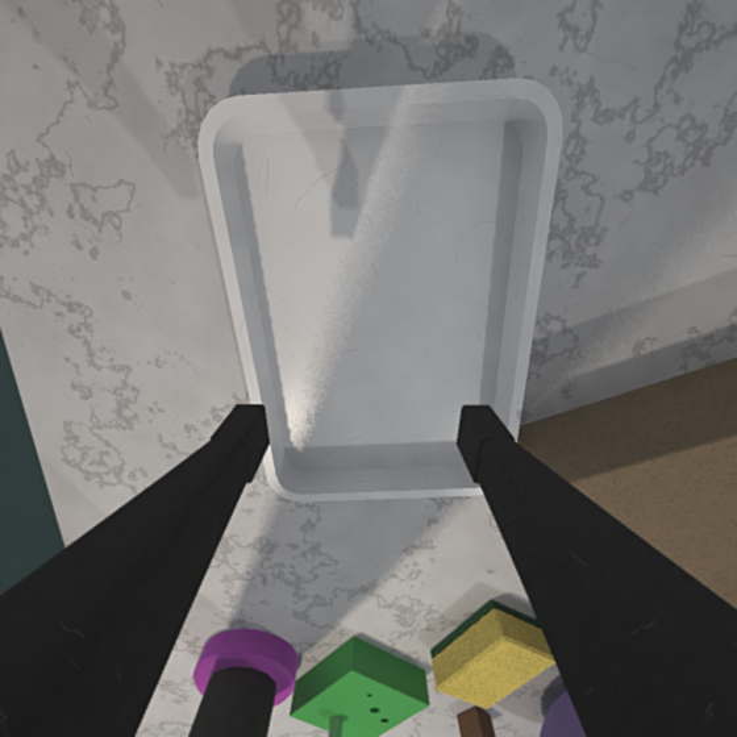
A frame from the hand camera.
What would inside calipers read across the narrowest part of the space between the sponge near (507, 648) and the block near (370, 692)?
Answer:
About 26 millimetres.
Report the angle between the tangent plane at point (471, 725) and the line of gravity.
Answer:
About 1°.
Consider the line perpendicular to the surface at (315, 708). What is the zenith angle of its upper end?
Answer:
About 1°.
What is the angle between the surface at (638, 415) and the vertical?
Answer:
About 0°.
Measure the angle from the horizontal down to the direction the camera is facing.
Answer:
About 68°.
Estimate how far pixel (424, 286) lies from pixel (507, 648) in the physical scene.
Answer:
About 280 millimetres.
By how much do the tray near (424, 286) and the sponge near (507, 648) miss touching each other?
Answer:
About 139 millimetres.
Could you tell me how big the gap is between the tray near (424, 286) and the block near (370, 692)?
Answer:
About 181 millimetres.
